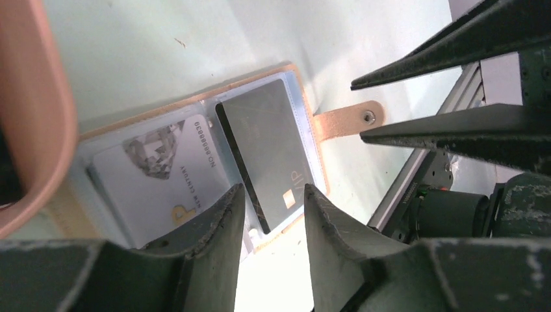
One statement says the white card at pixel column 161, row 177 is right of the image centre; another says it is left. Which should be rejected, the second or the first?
The first

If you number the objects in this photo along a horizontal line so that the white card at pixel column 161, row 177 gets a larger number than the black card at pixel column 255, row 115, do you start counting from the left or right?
Right

